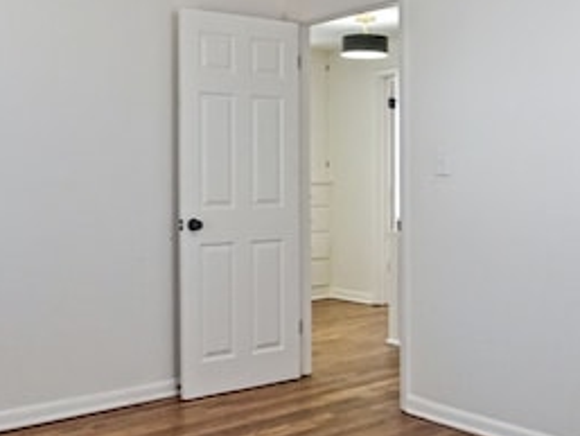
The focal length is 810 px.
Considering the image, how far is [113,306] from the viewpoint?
13.8ft

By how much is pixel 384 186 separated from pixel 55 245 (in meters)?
4.19

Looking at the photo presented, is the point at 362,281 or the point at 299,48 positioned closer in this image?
the point at 299,48

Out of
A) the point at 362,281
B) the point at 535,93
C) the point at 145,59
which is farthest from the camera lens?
the point at 362,281

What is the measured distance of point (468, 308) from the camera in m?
3.94

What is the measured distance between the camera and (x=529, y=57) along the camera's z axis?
3645 millimetres

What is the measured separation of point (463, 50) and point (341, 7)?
2.97 ft

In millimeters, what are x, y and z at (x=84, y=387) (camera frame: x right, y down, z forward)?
(-1054, 864, 4089)

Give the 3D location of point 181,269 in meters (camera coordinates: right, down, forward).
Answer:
(-0.59, 0.28, 4.37)

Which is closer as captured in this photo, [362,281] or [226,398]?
[226,398]

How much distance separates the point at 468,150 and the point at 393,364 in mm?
1857

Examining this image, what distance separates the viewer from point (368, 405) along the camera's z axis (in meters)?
4.32

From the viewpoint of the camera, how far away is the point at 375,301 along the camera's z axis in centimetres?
763

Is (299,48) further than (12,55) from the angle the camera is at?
Yes

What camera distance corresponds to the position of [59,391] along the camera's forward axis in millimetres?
3996

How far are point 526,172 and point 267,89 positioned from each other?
1.64 metres

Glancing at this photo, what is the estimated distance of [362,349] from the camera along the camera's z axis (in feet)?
18.8

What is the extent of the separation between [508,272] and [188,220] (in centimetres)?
167

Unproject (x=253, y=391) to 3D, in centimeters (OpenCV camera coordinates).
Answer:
(-21, 98, 457)

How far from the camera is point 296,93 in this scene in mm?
4820

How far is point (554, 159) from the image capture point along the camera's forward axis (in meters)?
3.57

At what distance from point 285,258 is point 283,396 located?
808mm

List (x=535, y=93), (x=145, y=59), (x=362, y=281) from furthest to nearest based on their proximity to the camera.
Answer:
(x=362, y=281)
(x=145, y=59)
(x=535, y=93)
